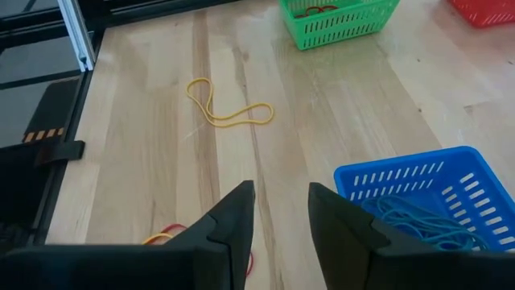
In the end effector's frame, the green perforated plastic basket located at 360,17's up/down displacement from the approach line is 0.093 metres up.
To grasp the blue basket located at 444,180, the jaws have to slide right.
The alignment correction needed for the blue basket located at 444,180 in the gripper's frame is 0.151 metres to the right and 0.051 metres down.
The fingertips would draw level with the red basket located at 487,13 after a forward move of 0.275 metres.
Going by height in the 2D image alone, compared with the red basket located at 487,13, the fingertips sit lower.
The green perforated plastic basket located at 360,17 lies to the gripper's right.
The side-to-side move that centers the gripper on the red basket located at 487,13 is 0.281 metres to the right.
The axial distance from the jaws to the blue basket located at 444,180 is 0.105 metres.
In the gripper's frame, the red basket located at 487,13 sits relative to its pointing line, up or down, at 0.098 metres up.
